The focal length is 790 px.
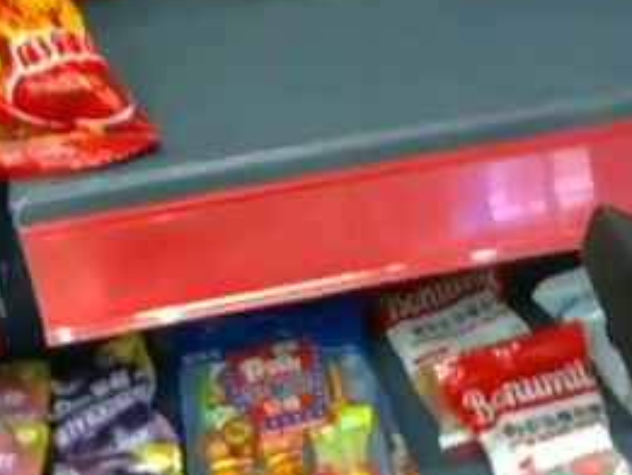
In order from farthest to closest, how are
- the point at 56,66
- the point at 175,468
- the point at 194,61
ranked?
1. the point at 175,468
2. the point at 194,61
3. the point at 56,66

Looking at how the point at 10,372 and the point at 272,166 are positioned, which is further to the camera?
the point at 10,372

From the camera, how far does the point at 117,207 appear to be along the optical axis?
0.224m

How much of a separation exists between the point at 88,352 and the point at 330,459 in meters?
0.203

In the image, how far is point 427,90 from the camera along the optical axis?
0.253 meters

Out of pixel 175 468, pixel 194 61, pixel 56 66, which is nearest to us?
pixel 56 66

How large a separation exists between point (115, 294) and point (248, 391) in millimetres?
330

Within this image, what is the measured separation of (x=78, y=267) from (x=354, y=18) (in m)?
0.137

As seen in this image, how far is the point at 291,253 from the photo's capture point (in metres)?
0.233

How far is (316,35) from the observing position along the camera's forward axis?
282mm

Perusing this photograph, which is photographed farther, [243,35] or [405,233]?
[243,35]

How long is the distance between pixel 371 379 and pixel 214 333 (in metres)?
0.119

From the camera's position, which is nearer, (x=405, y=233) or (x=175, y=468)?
(x=405, y=233)

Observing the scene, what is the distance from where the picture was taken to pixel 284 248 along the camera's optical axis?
233mm

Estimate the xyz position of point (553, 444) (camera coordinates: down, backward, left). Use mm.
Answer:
(134, -531, -152)

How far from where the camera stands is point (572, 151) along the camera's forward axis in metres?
0.243

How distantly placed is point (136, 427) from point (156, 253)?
34.8 centimetres

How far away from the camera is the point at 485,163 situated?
239 millimetres

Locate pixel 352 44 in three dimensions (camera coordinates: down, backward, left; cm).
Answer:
(-6.5, -27.6, -1.2)

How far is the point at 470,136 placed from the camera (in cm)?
23.8

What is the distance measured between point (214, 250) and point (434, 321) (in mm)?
401

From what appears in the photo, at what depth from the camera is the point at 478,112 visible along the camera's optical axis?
24.3cm

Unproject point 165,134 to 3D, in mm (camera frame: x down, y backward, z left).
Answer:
(-32, -242, 46)
